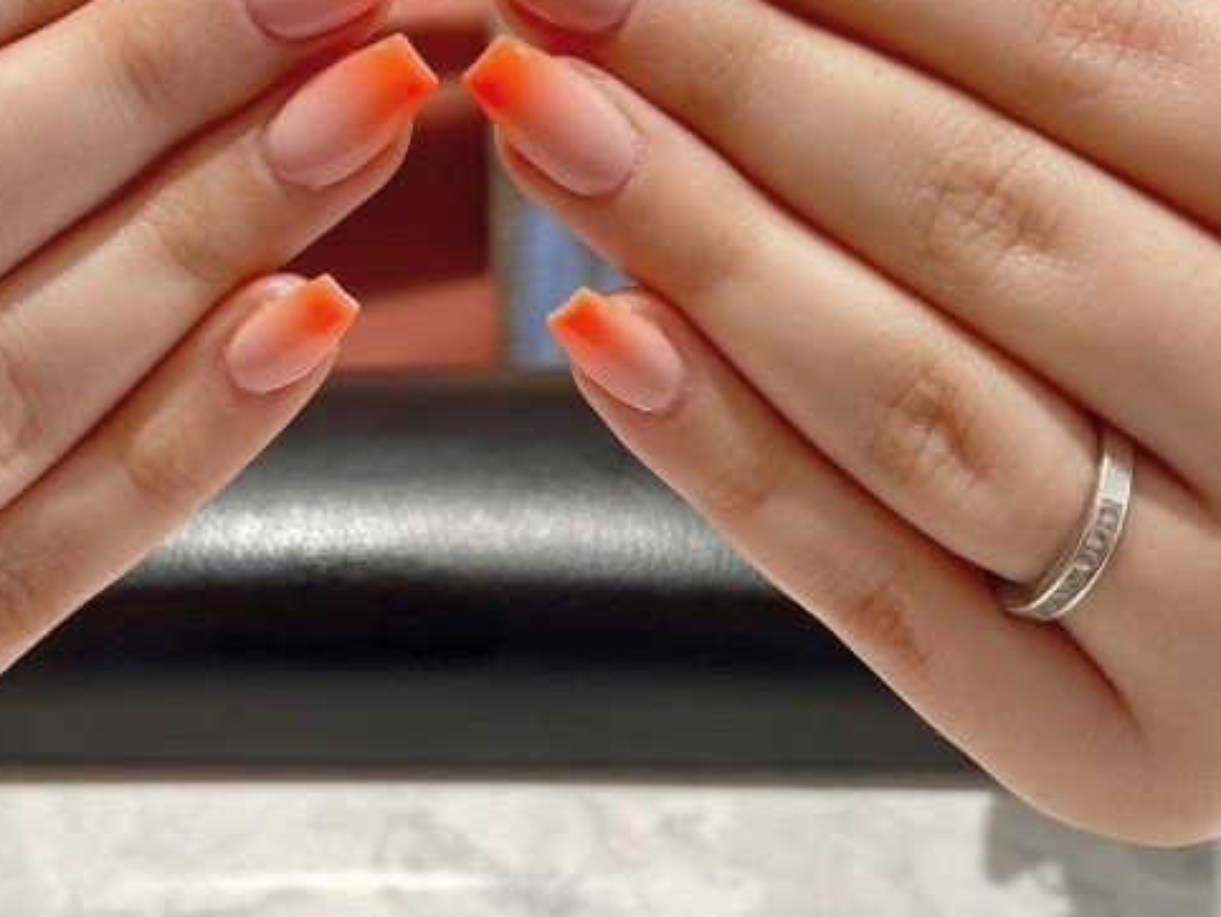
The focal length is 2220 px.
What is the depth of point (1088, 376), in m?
0.205
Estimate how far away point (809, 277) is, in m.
0.209
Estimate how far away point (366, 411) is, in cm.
27.2
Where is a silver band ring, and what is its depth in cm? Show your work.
Location: (1082, 543)
Opposite edges: (1034, 619), (1133, 449)
Apparent size = √((1133 − 1034)² + (619 − 449)²) = 197 px
True size ≈ 1.8 cm
Depth = focal length × true size / apparent size = 2220 × 1.8 / 197 = 20.3 cm
